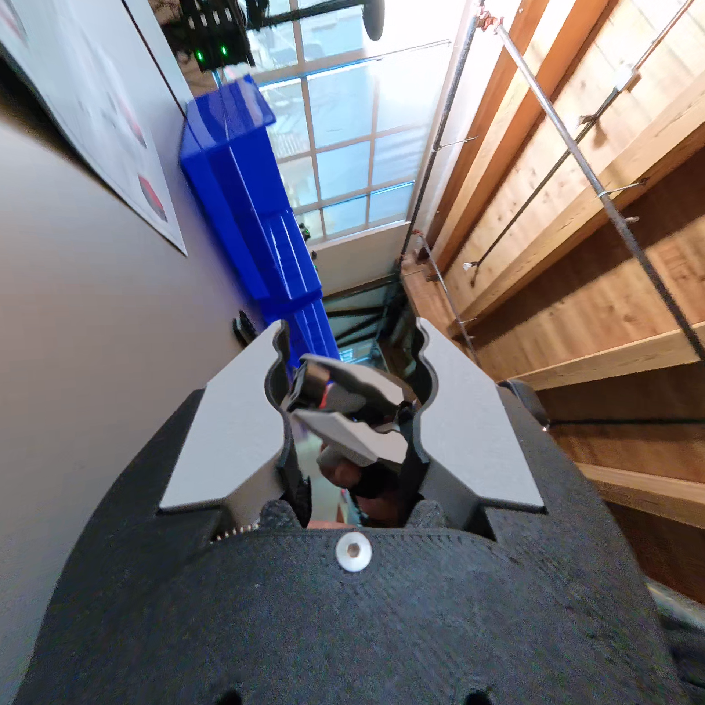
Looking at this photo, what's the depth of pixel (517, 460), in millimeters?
Roughly 70 millimeters

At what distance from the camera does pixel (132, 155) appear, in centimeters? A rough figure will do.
Roughly 19 centimeters

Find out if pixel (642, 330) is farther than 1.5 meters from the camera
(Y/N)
Y

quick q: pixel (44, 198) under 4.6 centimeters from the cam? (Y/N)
N

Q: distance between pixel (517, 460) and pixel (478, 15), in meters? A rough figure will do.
Roughly 3.41 meters

